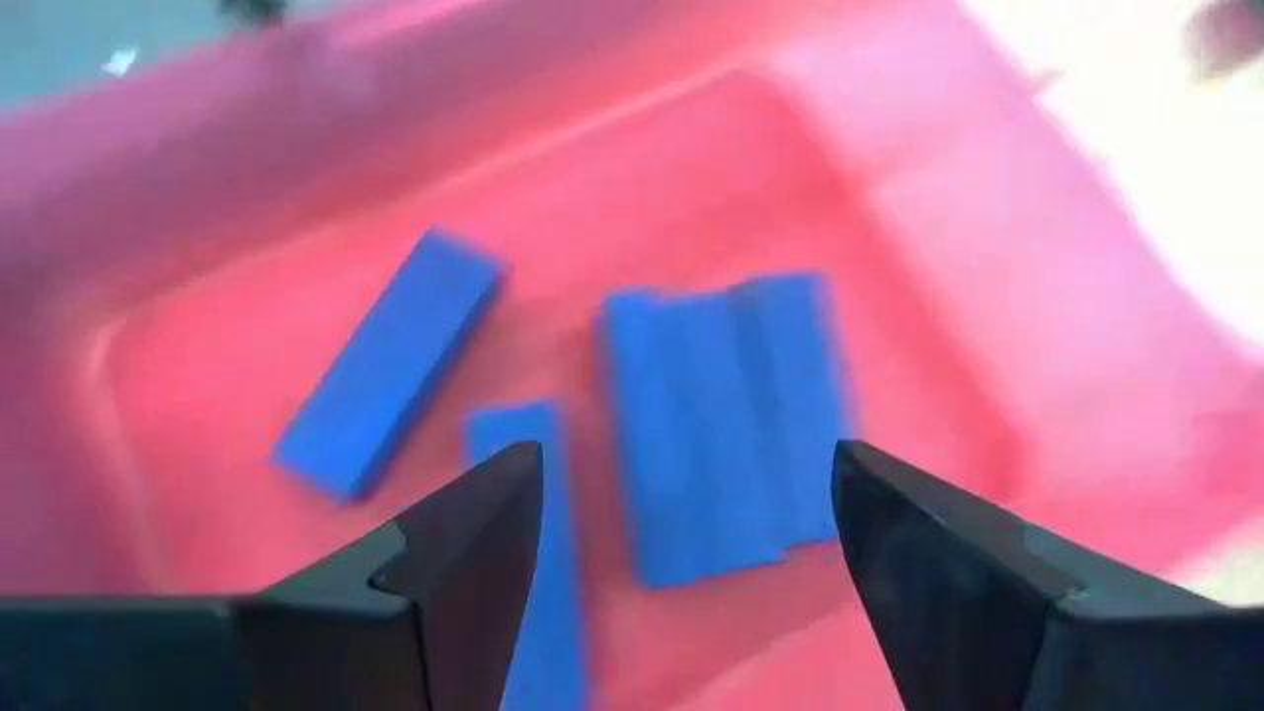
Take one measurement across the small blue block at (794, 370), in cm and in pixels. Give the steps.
Actual span ~ 7.1 cm
Opposite edges: (774, 277), (832, 539)
Apparent span = sqrt((832 - 774)**2 + (539 - 277)**2) = 268 px
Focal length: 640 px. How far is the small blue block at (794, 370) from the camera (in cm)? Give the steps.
Distance from the camera = focal length * actual span / apparent span = 640 * 7.1 / 268 = 17.0 cm
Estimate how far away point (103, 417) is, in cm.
17.3
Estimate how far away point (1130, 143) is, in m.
0.220
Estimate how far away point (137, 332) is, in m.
0.182
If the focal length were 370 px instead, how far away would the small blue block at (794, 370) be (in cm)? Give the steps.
Distance from the camera = focal length * actual span / apparent span = 370 * 7.1 / 268 = 9.8 cm
